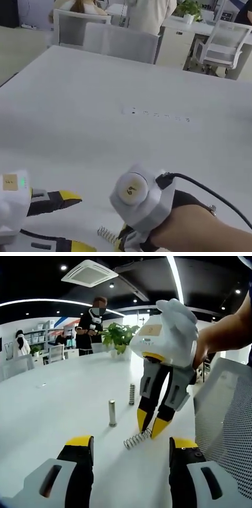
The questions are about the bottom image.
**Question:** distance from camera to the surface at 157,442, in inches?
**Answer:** ~7 inches

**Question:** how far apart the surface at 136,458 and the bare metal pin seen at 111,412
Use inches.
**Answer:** ~4 inches

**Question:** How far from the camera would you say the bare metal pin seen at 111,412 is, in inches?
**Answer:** ~8 inches

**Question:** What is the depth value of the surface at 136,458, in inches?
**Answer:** ~6 inches

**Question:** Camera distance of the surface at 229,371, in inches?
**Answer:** ~8 inches

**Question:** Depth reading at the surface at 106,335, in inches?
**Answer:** ~33 inches

